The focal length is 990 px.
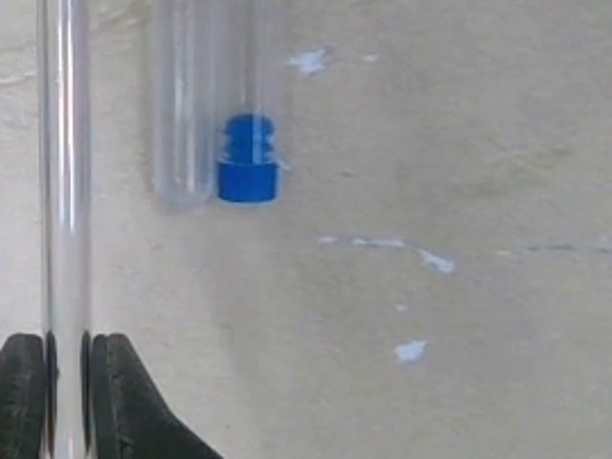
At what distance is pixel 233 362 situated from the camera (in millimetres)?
230

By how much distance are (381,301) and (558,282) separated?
0.130 feet

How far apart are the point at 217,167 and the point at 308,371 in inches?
2.14

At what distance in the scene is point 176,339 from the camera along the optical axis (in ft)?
0.742

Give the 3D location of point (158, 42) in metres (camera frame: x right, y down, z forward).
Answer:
(-0.031, -0.039, 0.206)

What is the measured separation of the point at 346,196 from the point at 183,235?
0.120 feet

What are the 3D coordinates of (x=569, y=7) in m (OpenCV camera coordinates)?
(0.052, -0.046, 0.222)

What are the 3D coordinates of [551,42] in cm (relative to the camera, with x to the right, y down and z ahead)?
(4.9, -3.9, 22.3)

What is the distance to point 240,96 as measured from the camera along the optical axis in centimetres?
21.3

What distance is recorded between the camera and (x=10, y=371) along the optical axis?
118 mm

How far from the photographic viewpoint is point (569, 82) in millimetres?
226

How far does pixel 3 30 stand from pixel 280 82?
0.060 meters

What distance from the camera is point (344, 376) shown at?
236 mm

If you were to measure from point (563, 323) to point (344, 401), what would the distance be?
0.170ft

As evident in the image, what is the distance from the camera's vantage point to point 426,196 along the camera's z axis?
227 millimetres

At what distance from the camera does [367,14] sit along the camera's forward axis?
0.214 metres

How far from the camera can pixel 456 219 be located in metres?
0.230
